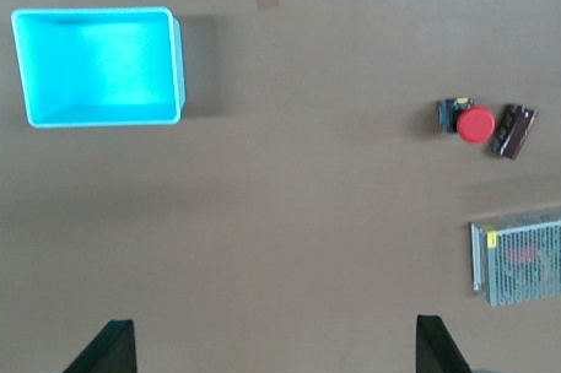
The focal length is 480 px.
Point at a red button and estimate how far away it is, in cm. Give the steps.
Position in the image: (474, 122)
Endpoints: (457, 124), (494, 124)
Size in the image = 494 − 457 = 37 px
True size ≈ 3.9 cm
Depth = focal length × true size / size in the image = 480 × 3.9 / 37 = 50.6 cm
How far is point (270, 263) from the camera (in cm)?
57.9
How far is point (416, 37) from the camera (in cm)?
52.7
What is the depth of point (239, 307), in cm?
59.1
